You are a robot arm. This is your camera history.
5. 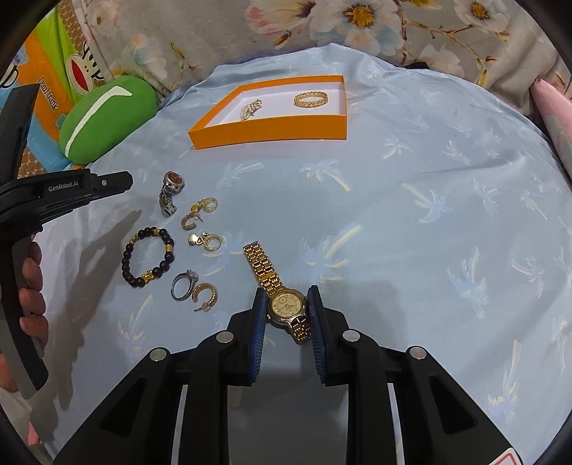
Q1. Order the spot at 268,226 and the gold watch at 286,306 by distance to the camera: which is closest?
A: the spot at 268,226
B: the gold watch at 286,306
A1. B

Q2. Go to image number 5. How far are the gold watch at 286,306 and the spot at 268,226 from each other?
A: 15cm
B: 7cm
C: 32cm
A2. B

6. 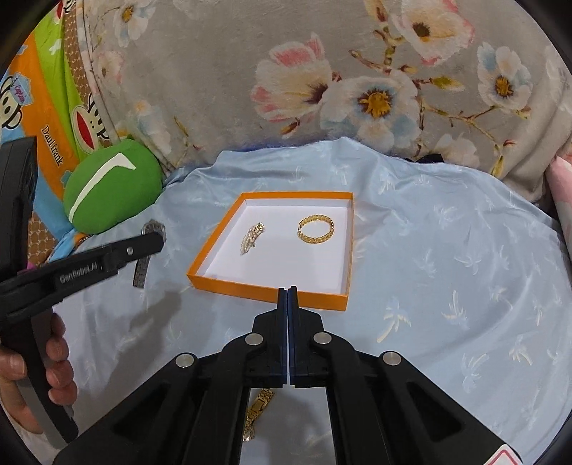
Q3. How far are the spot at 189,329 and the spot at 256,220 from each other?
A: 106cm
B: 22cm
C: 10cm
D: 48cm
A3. B

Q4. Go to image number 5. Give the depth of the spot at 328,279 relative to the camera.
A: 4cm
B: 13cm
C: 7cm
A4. B

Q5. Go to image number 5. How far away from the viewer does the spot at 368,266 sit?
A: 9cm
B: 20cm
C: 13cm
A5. C

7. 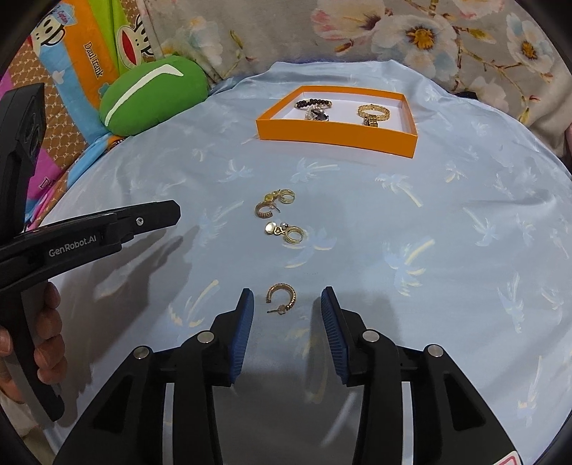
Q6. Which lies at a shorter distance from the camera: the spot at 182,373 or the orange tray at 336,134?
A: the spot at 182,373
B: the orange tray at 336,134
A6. A

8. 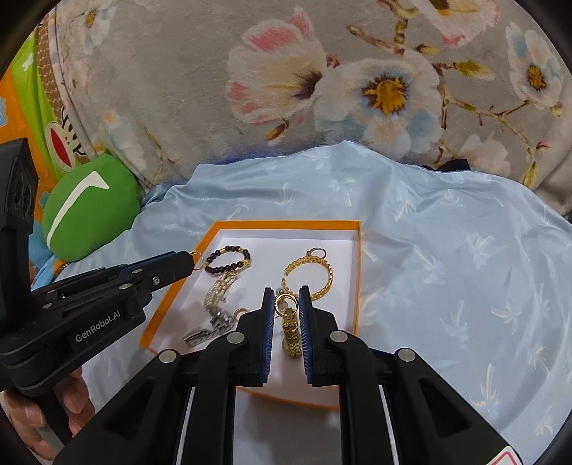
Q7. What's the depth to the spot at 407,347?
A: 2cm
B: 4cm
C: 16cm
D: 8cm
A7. C

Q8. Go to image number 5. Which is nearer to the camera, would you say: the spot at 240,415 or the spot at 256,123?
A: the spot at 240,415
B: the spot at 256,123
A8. A

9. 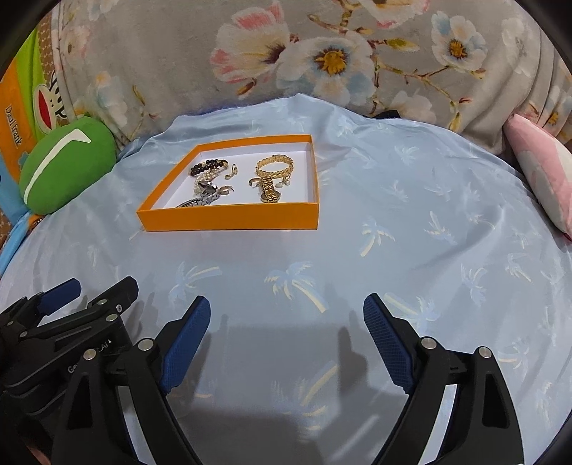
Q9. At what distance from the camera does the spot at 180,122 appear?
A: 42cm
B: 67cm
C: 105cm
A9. A

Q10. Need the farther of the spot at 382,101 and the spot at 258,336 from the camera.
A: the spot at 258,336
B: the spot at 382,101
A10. B

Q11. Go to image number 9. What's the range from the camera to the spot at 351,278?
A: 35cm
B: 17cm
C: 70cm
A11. B

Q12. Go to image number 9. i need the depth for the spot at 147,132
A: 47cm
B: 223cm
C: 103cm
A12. A

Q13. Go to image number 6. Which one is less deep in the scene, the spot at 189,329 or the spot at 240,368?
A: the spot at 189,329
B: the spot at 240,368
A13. B

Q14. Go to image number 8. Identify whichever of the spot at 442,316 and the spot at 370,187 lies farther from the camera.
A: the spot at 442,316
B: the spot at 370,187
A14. B

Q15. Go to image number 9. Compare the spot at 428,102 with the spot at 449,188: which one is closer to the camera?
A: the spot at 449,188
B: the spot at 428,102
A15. A

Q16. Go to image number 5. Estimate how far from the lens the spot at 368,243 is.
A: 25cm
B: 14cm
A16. B

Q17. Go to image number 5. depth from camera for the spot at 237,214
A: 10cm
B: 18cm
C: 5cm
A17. B

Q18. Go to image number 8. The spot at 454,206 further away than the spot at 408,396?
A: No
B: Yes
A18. B

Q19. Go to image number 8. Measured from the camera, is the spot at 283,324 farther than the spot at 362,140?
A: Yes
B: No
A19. B

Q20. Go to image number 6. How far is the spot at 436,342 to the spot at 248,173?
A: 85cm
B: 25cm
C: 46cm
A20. C

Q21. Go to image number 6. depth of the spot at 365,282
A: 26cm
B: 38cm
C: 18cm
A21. A

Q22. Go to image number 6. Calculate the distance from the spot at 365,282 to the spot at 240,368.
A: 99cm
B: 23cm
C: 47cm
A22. B

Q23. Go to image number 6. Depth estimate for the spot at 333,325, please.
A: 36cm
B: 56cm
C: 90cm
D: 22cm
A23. D

